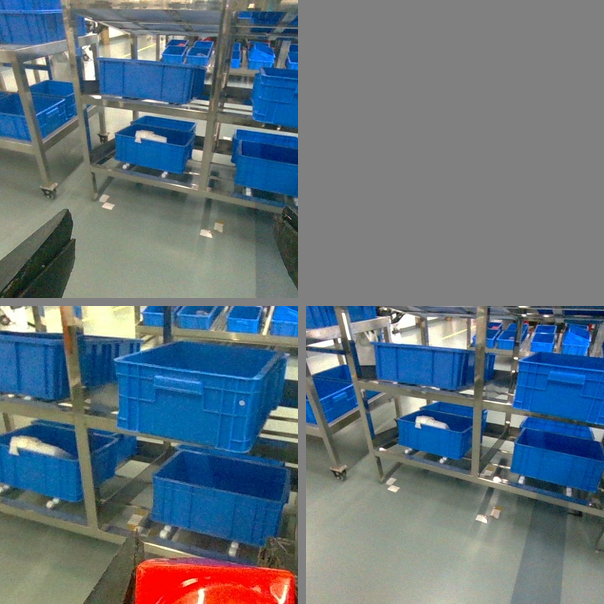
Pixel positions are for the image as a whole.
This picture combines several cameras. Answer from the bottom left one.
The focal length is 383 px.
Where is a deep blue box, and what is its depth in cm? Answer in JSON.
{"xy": [198, 393], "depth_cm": 77.3}
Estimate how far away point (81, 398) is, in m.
1.011
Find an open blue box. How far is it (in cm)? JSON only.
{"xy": [222, 494], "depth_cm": 116.2}
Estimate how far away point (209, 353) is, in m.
1.163
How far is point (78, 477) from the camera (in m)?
1.350
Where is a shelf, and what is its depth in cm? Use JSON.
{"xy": [75, 365], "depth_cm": 96.5}
